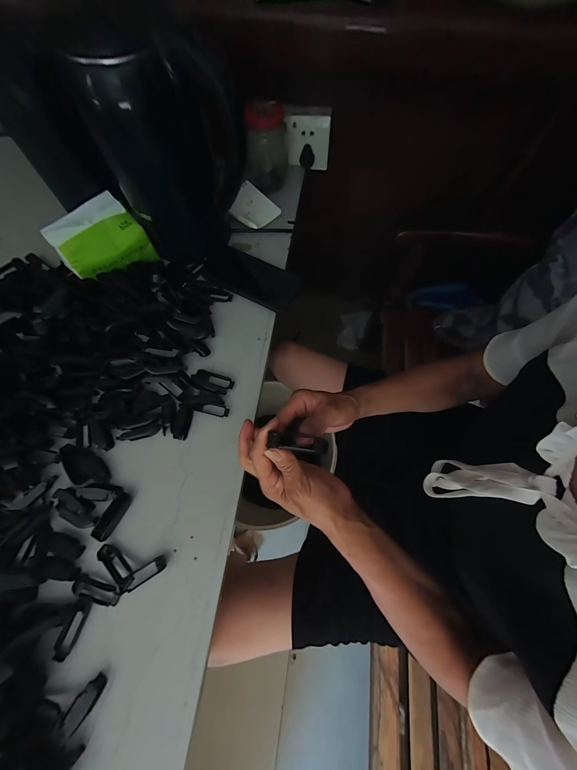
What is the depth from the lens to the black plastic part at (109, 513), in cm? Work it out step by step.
Edge pixels: (128, 492), (96, 540)
Physical size parallel to the image plane: about 6.9 cm
Size in the image = sqrt((128 - 96)^2 + (540 - 492)^2) = 58 px
Focal length: about 260 px
Distance from the camera = focal length * physical size / size in the image = 260 * 6.9 / 58 = 30.9 cm
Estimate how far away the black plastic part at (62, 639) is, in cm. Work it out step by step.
Edge pixels: (86, 598), (56, 661)
Physical size parallel to the image plane: about 7.4 cm
Size in the image = sqrt((86 - 56)^2 + (661 - 598)^2) = 70 px
Distance from the camera = focal length * physical size / size in the image = 260 * 7.4 / 70 = 27.5 cm
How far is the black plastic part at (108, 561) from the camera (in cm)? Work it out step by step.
Edge pixels: (102, 546), (129, 584)
Physical size parallel to the image plane: about 5.3 cm
Size in the image = sqrt((129 - 102)^2 + (584 - 546)^2) = 47 px
Distance from the camera = focal length * physical size / size in the image = 260 * 5.3 / 47 = 29.3 cm
